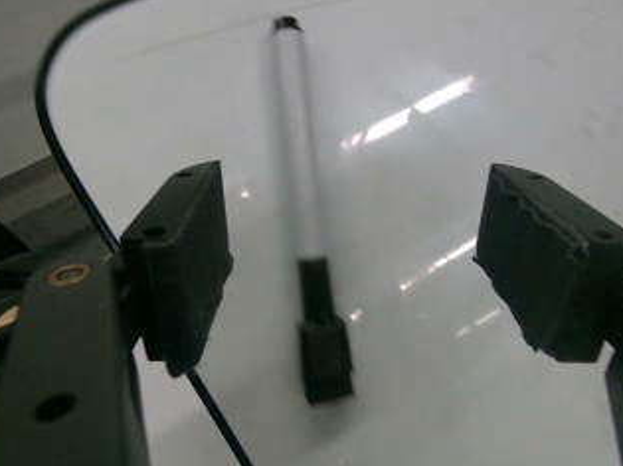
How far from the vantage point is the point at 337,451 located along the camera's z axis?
145 mm

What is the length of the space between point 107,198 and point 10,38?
3.470 ft

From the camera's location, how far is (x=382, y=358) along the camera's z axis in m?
0.148

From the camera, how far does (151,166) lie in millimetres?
138

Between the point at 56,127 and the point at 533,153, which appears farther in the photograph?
the point at 533,153

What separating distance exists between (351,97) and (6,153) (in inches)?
50.47

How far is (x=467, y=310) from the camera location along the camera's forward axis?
15.3 cm

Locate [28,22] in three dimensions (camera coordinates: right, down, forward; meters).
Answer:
(-0.591, -0.442, 0.917)

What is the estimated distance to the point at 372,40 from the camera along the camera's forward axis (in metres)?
0.151

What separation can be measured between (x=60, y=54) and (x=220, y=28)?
5.0 cm

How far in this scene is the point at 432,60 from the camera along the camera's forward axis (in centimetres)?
15.4

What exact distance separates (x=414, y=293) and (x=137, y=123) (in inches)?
4.25

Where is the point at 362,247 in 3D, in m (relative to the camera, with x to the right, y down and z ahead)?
(0.018, 0.005, 0.148)

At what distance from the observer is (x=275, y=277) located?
0.470 feet

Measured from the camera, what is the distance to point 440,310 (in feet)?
0.498

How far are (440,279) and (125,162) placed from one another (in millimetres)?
112

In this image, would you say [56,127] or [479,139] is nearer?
[56,127]

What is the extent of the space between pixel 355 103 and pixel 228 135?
4.5cm

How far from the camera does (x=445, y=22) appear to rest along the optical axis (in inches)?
6.17

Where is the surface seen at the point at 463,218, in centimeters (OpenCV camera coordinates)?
(5.6, -0.5, 15.4)
